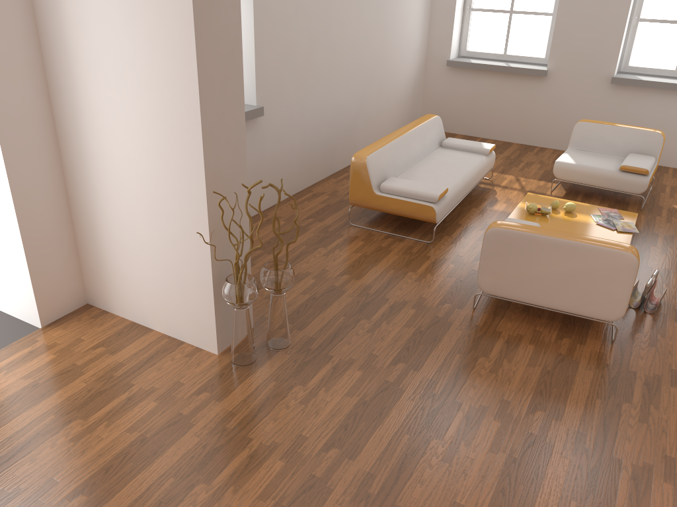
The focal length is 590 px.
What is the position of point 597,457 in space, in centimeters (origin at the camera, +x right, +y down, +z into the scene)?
(126, 99, 284)

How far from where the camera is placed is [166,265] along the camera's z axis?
341cm

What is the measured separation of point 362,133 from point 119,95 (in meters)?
4.25

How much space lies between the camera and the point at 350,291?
4217 mm

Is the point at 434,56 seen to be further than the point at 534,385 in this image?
Yes

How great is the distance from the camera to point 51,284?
3670mm

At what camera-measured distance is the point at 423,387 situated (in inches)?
129

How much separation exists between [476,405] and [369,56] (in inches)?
186

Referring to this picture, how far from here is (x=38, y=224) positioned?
3485 millimetres

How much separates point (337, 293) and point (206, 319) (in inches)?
42.9

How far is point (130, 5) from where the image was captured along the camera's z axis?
2.82 m

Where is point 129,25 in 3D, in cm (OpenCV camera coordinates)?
(-102, -112, 287)

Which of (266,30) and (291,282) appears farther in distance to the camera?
(266,30)

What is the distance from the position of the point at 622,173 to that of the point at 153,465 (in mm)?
5144

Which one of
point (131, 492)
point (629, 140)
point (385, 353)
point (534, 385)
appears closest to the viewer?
point (131, 492)

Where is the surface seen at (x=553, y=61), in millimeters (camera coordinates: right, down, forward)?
(2734, -2449, 7450)

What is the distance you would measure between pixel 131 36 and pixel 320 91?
3.24 meters

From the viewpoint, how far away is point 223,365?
11.1ft

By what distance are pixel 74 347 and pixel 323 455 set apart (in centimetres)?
171

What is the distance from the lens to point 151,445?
9.23ft

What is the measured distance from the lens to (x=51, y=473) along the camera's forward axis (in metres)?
2.64

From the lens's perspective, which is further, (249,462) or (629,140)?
(629,140)

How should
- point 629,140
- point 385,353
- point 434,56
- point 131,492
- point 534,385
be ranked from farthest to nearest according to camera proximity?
point 434,56
point 629,140
point 385,353
point 534,385
point 131,492
